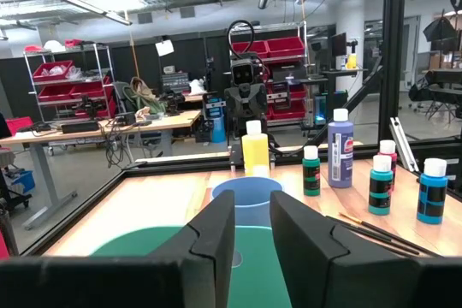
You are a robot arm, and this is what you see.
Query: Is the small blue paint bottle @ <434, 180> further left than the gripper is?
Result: No
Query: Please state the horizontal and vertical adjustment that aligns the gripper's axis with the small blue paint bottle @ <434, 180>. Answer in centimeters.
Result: right 30.7; down 12.4
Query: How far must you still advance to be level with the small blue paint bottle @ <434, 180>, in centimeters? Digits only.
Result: 29.0
